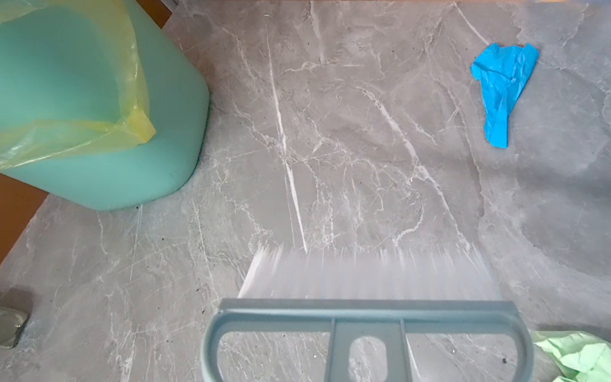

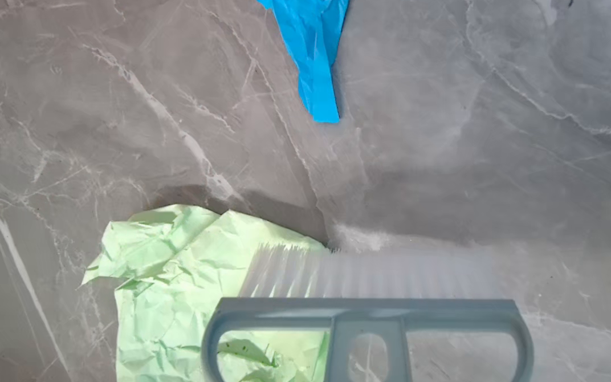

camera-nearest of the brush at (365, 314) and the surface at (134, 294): brush at (365, 314)
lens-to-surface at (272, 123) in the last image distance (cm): 22
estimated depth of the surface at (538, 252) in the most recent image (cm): 16
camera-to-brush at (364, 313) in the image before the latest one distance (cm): 12
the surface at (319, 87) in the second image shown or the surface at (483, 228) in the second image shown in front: surface at (483, 228) in the second image shown
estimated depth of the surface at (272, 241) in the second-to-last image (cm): 40
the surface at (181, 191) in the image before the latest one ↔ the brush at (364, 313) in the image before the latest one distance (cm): 42
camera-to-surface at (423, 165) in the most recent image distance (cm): 19
